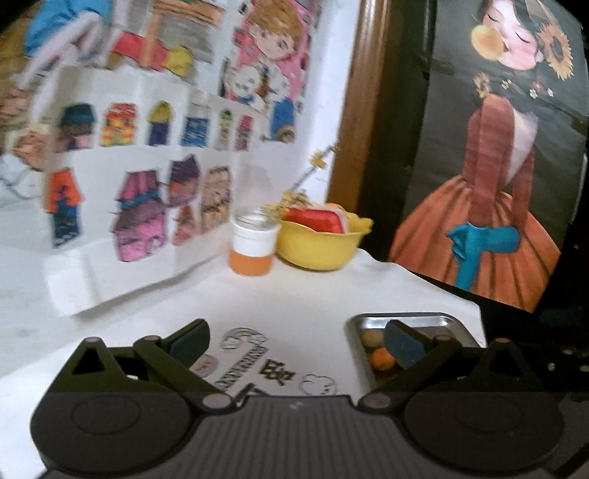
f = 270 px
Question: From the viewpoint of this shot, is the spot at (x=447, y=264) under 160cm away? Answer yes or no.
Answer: Yes.

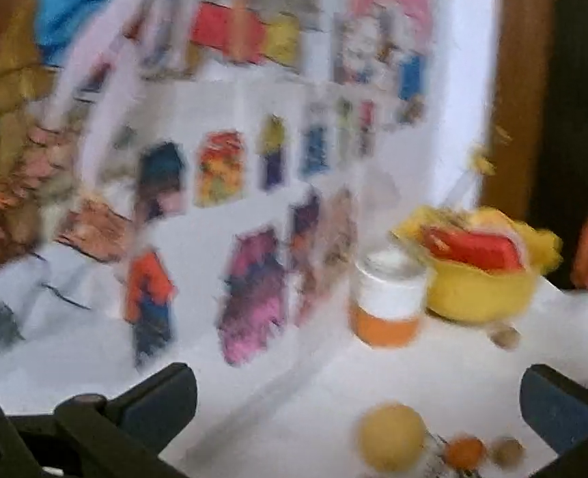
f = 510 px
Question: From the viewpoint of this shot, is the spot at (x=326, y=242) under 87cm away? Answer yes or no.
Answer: Yes.

